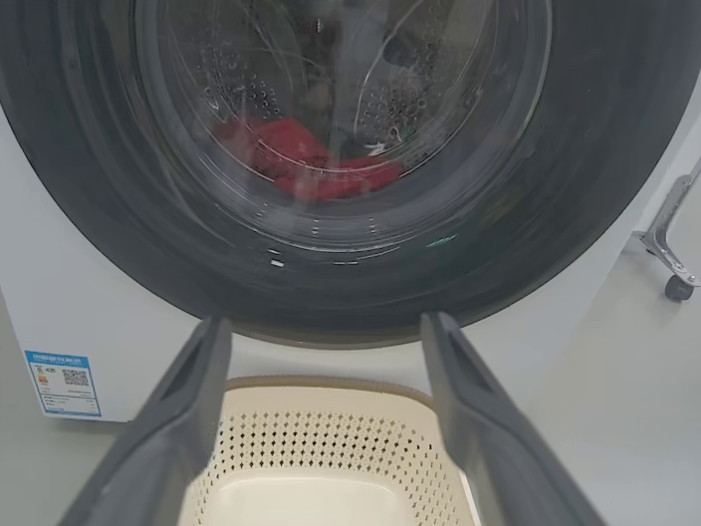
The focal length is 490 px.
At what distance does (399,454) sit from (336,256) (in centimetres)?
24.7

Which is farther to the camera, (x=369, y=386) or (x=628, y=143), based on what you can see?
(x=369, y=386)

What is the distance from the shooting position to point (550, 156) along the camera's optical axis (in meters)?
0.385

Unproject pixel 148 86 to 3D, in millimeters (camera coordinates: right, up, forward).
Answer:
(-155, 137, 368)

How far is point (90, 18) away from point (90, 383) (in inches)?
13.86

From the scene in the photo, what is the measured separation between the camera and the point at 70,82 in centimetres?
32.9

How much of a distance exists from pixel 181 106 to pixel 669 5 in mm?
350

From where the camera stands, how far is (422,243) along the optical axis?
1.414ft

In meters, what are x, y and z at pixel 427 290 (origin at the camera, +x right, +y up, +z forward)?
(0.069, -0.024, 0.435)

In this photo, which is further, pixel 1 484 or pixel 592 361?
pixel 592 361

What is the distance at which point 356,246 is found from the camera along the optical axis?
0.441 meters

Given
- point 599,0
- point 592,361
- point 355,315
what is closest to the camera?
point 599,0

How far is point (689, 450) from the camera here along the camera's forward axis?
811 millimetres

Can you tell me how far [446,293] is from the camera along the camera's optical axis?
0.434 metres

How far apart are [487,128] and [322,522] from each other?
1.404 ft

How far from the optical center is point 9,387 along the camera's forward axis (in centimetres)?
50.3

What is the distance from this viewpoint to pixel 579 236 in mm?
403

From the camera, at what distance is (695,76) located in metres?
0.339

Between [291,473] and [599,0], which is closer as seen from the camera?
[599,0]

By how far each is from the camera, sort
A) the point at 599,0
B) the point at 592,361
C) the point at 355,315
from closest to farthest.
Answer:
the point at 599,0 < the point at 355,315 < the point at 592,361

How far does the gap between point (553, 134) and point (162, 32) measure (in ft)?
1.005

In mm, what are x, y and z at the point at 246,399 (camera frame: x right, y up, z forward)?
(-110, -146, 507)

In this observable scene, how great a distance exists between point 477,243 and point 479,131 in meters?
0.093
